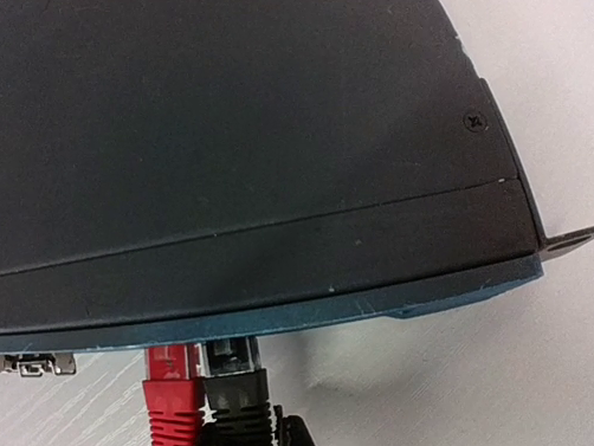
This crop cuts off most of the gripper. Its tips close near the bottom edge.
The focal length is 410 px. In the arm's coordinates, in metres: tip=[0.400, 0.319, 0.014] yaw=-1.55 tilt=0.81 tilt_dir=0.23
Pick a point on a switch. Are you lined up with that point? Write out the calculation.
Switch: pixel (180, 123)
Where the gripper would land if lowered vertically: (250, 437)
Offset right in the picture ≈ -0.007 m
Offset up in the picture ≈ 0.068 m
Picture right, in the arm's axes = (cos(yaw), sin(yaw)) = (cos(-1.55), sin(-1.55)) = (0.021, -1.000)
Picture up, in the arm's axes = (-sin(yaw), cos(yaw)) = (1.000, 0.021)
Move = offset right × picture right + offset up × picture up = -0.007 × (0.021, -1.000) + 0.068 × (1.000, 0.021) = (0.068, 0.008) m
New position = tip + move = (0.400, 0.319) + (0.068, 0.008) = (0.468, 0.327) m
Length of the move = √(0.068² + 0.008²) = 0.068 m
Lined up (within 0.02 m)? 0.068 ≥ 0.02, so no
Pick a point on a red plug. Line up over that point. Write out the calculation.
Red plug: pixel (169, 400)
Where the gripper would land if lowered vertically: (250, 437)
Offset right in the picture ≈ -0.015 m
Offset up in the picture ≈ 0.010 m
Picture right, in the arm's axes = (cos(yaw), sin(yaw)) = (cos(-1.55), sin(-1.55)) = (0.021, -1.000)
Picture up, in the arm's axes = (-sin(yaw), cos(yaw)) = (1.000, 0.021)
Move = offset right × picture right + offset up × picture up = -0.015 × (0.021, -1.000) + 0.010 × (1.000, 0.021) = (0.010, 0.015) m
New position = tip + move = (0.400, 0.319) + (0.010, 0.015) = (0.410, 0.334) m
Length of the move = √(0.010² + 0.015²) = 0.018 m
Lined up to begin with (within 0.02 m)? 0.018 < 0.02, so yes
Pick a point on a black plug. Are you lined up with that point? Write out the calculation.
Black plug: pixel (234, 373)
Where the gripper would land if lowered vertically: (250, 437)
Offset right in the picture ≈ 0.000 m
Offset up in the picture ≈ 0.017 m
Picture right, in the arm's axes = (cos(yaw), sin(yaw)) = (cos(-1.55), sin(-1.55)) = (0.021, -1.000)
Picture up, in the arm's axes = (-sin(yaw), cos(yaw)) = (1.000, 0.021)
Move = offset right × picture right + offset up × picture up = 0.000 × (0.021, -1.000) + 0.017 × (1.000, 0.021) = (0.017, 0.000) m
New position = tip + move = (0.400, 0.319) + (0.017, 0.000) = (0.417, 0.319) m
Length of the move = √(0.017² + 0.000²) = 0.017 m
Lined up (within 0.02 m)? 0.017 < 0.02, so yes
